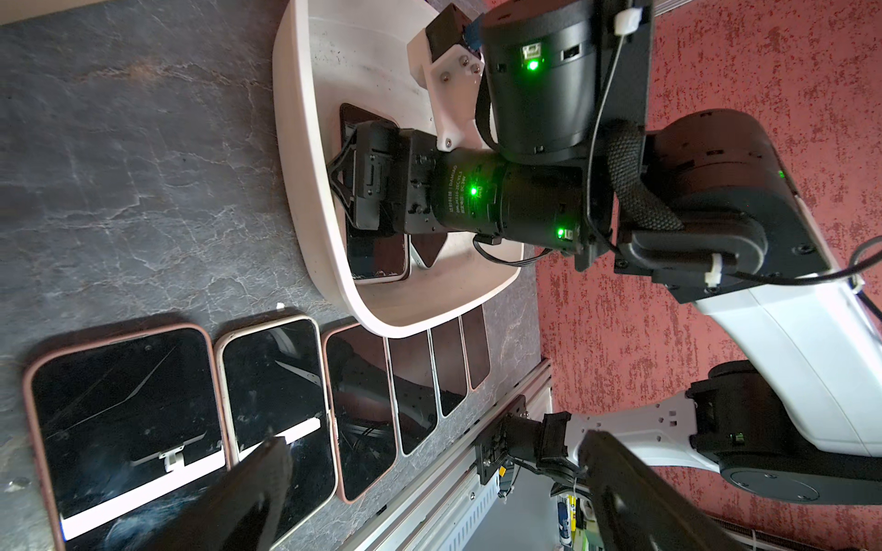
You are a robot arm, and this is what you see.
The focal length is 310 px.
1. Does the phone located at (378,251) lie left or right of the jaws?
left
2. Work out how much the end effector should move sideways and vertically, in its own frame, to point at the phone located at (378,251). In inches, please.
left: 2.4 in and down: 1.4 in
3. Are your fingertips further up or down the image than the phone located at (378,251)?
down
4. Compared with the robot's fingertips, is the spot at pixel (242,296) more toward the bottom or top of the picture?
top
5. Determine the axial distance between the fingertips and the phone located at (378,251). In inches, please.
9.0 in
